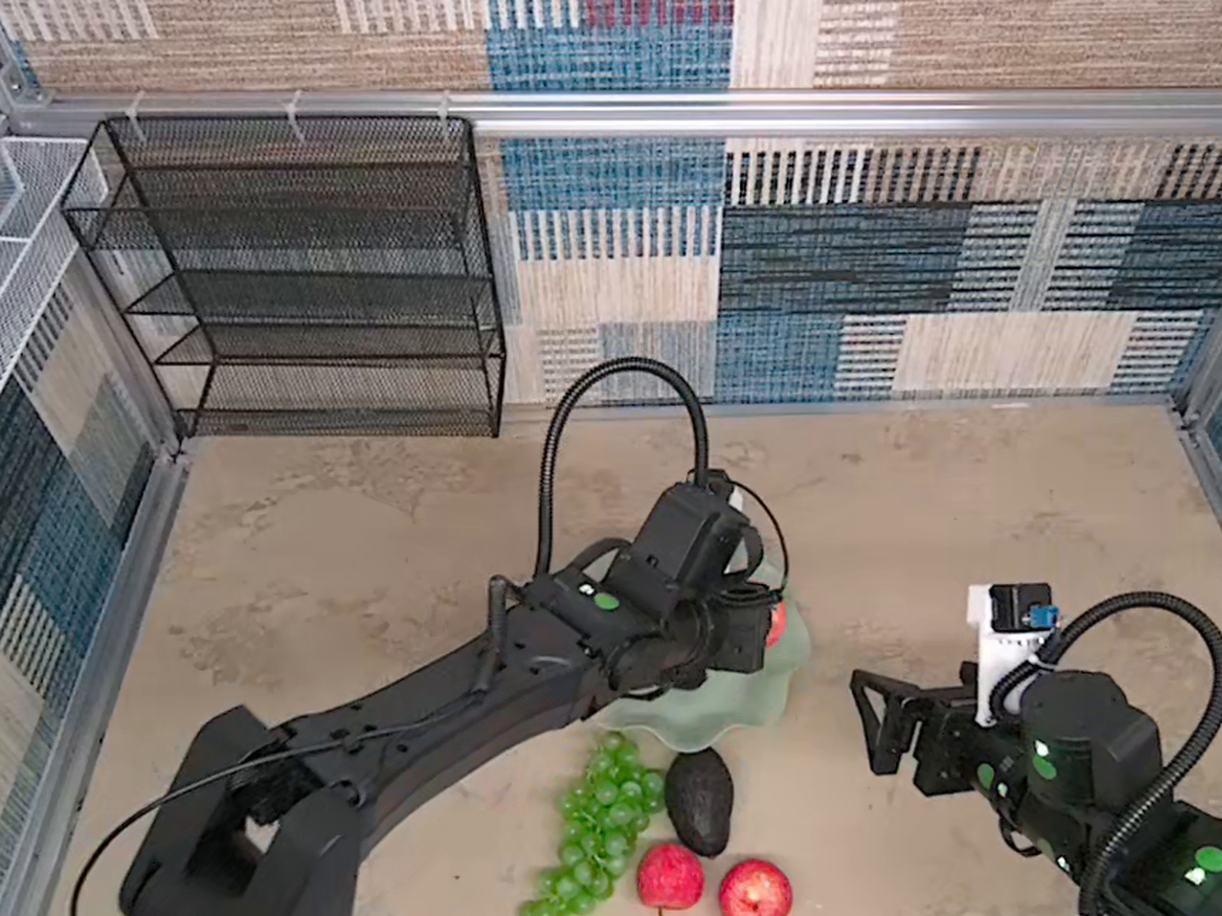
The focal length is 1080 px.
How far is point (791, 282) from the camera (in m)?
1.154
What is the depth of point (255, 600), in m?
1.079
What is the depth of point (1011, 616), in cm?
67.5
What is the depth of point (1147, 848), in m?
0.606
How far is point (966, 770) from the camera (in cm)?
69.7
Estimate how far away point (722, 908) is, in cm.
84.3
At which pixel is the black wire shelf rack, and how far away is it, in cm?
(284, 277), 113.0 cm
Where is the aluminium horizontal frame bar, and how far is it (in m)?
(873, 107), 1.008 m
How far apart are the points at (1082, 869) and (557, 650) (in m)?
0.329
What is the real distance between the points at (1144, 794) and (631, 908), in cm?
44.0
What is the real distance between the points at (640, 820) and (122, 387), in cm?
75.0
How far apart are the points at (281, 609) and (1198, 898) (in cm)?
83.8
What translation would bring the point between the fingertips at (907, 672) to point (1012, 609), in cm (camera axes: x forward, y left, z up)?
-12.1, -3.6, 5.8
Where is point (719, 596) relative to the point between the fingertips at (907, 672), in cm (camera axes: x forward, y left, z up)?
-0.8, 14.0, 5.7
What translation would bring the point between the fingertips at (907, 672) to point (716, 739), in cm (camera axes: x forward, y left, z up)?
10.6, 13.4, -7.1
